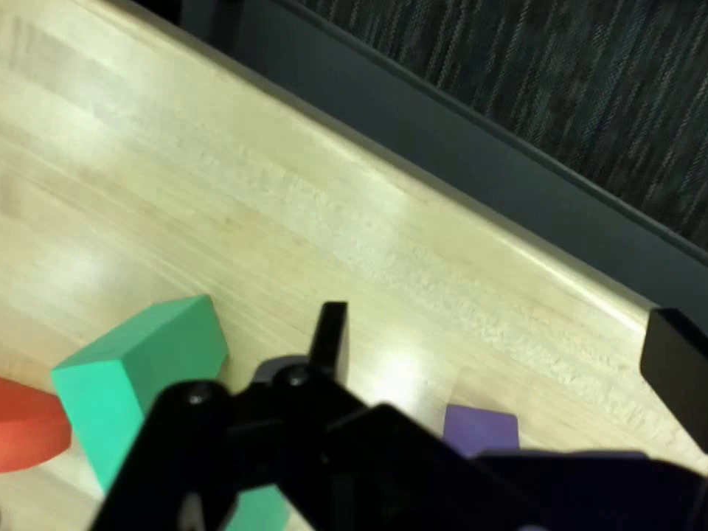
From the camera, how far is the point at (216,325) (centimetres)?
30.2 cm.
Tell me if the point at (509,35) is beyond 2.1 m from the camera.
No.
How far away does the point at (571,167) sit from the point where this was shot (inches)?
47.3 in.
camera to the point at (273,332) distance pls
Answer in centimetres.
30.0 cm.
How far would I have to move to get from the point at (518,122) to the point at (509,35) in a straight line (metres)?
0.186 m.
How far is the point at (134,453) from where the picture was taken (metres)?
0.093 m.
